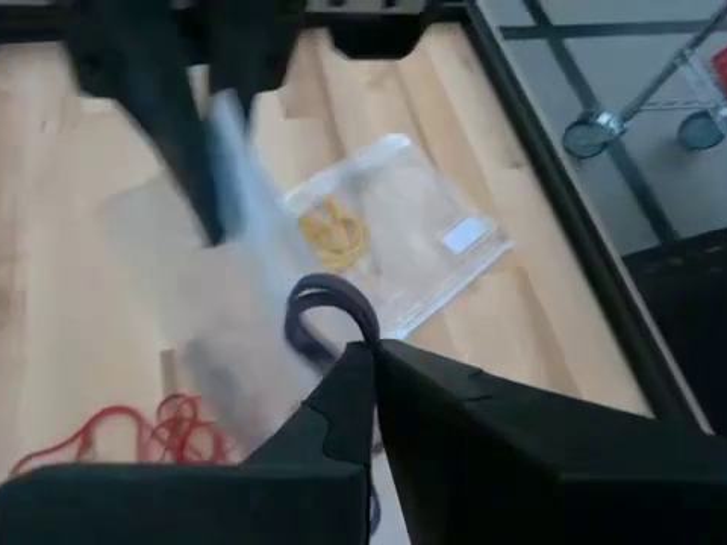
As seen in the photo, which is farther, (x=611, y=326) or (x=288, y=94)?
(x=288, y=94)

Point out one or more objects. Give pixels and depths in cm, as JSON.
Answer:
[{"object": "blurred bag", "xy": [235, 303], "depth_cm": 36.8}, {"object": "flat bag", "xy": [391, 227], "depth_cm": 42.7}]

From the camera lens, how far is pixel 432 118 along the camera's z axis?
1.622 feet

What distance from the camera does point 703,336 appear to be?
625 millimetres

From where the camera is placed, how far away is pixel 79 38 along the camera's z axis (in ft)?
0.43

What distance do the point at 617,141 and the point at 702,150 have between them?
0.963ft

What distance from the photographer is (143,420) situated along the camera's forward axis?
0.32 meters

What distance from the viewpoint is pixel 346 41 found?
0.19m

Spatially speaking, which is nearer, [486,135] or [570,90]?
[486,135]

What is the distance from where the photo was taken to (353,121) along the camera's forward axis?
0.47 meters

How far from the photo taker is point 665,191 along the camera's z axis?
1547mm

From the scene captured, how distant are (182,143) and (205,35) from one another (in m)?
0.05

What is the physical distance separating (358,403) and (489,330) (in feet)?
1.12

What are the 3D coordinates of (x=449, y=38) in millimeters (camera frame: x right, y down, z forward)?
(94, -261, 556)

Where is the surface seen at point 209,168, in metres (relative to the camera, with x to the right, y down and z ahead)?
(-0.041, -0.027, 0.126)

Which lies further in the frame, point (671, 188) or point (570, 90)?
point (570, 90)

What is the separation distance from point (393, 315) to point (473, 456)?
12.94 inches

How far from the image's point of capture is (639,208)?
1.49 meters
